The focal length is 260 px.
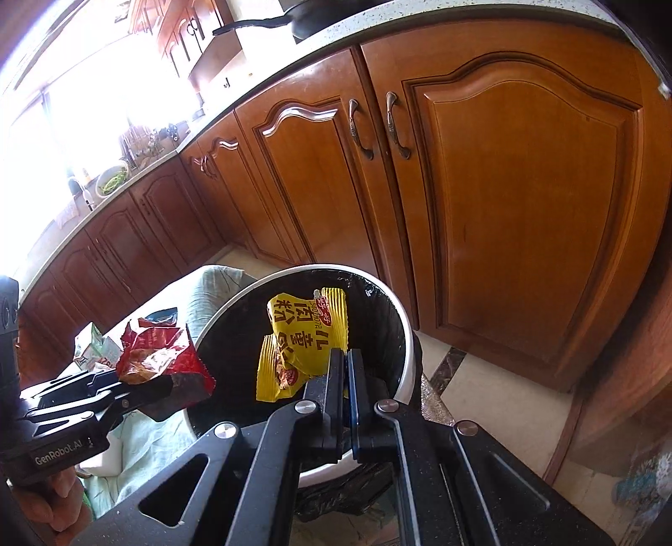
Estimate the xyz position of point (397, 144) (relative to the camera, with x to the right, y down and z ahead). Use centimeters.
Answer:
(8.6, -22.1, 34.7)

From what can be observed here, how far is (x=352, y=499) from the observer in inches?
6.25

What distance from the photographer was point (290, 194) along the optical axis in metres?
0.669

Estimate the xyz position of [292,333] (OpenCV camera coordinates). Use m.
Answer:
(-0.026, 0.024, 0.136)

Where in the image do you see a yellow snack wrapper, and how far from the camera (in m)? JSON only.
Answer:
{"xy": [303, 340], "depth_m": 0.136}

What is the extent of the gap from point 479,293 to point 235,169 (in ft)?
2.759

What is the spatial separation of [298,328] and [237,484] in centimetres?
9.1

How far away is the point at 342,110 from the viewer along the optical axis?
37.0 centimetres

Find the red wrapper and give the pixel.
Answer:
(161,360)

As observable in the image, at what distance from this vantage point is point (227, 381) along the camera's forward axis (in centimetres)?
23.5

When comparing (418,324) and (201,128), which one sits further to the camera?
(201,128)

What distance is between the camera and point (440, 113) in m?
0.276

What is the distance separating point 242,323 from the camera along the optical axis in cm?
26.0

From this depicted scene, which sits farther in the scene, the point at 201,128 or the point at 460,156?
the point at 201,128

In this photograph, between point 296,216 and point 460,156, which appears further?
point 296,216

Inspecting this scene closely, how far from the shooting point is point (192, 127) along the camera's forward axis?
46.41 inches

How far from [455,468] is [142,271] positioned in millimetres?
1665

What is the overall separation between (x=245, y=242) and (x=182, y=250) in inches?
19.23

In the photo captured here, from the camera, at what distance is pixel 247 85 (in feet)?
1.399
